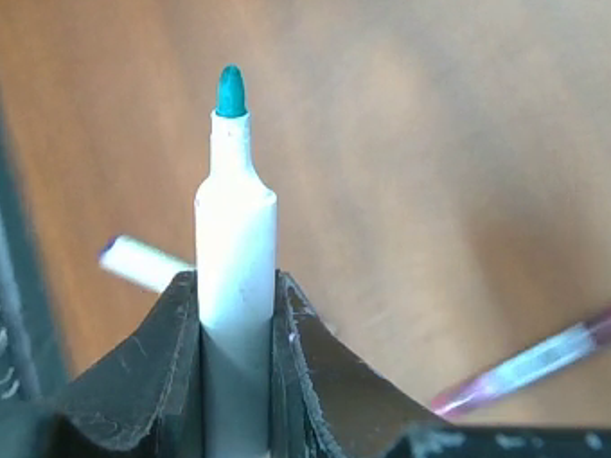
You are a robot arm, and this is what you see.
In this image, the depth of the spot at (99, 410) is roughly 0.077 m.
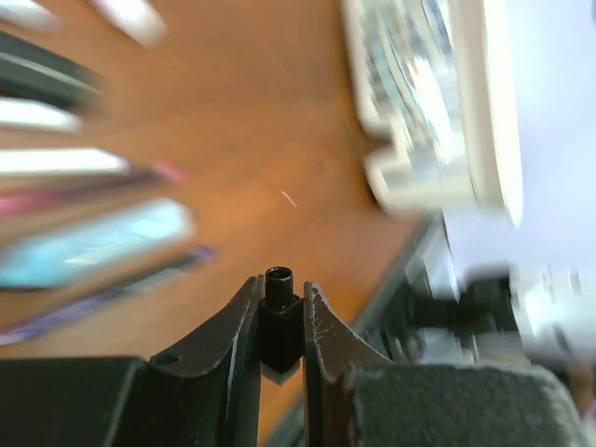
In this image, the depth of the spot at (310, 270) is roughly 0.351 m.
